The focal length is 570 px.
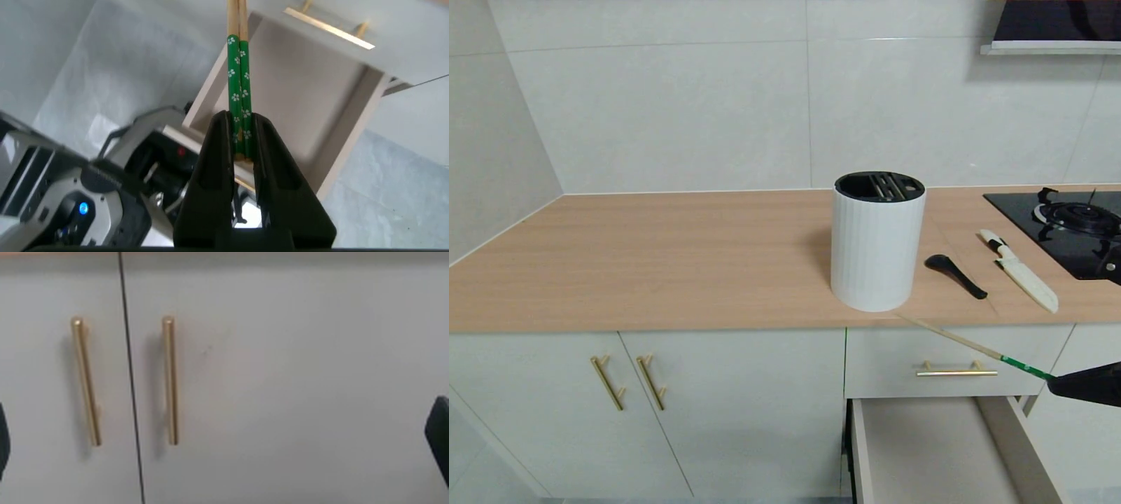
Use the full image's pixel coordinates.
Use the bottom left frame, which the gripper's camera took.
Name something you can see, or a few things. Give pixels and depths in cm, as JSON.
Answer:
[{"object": "cabinet doors", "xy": [130, 421], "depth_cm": 58.5}]

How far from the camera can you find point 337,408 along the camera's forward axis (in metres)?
0.60

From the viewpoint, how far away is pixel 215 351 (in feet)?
1.78

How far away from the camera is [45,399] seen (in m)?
0.56

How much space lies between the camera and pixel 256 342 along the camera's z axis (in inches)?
21.31

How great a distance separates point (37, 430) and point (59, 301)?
159 mm

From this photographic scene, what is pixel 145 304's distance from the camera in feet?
1.66

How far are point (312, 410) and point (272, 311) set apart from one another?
12.8 cm

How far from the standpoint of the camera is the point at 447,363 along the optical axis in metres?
0.58

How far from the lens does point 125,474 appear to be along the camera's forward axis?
2.068 feet

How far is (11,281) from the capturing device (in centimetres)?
48.3

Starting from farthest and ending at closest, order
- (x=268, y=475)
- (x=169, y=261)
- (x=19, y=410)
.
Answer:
(x=268, y=475) → (x=19, y=410) → (x=169, y=261)

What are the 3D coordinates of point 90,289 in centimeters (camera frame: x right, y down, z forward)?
(-11.9, -7.6, 49.2)

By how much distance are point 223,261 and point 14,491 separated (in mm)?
365

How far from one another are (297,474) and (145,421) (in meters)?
0.19

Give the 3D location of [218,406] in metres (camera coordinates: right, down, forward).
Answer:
(-0.009, 0.030, 0.583)

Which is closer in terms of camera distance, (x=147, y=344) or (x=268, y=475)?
(x=147, y=344)

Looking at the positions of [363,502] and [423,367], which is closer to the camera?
[423,367]
